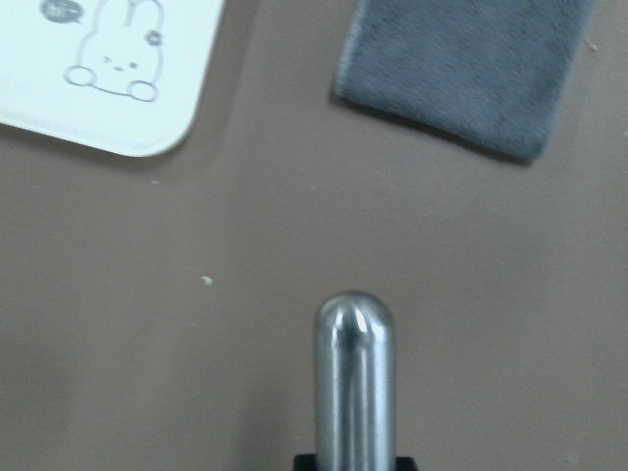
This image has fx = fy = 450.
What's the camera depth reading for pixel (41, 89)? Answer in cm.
The estimated depth of pixel (41, 89) from the camera is 28.0 centimetres.
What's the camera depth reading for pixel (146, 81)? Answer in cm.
The estimated depth of pixel (146, 81) from the camera is 27.5 centimetres.
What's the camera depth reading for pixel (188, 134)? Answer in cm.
The estimated depth of pixel (188, 134) from the camera is 27.2 centimetres.
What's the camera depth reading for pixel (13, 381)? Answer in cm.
The estimated depth of pixel (13, 381) from the camera is 27.0 centimetres.
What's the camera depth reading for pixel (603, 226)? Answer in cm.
The estimated depth of pixel (603, 226) from the camera is 25.0 centimetres.
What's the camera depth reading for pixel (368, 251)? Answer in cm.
The estimated depth of pixel (368, 251) from the camera is 25.9 centimetres.
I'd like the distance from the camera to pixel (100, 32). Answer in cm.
Looking through the camera, pixel (100, 32) is about 28.0 centimetres away.
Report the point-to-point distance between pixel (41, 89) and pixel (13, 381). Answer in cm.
Measured in 3D, the distance from pixel (41, 89) to pixel (13, 381) is 17.8 centimetres.
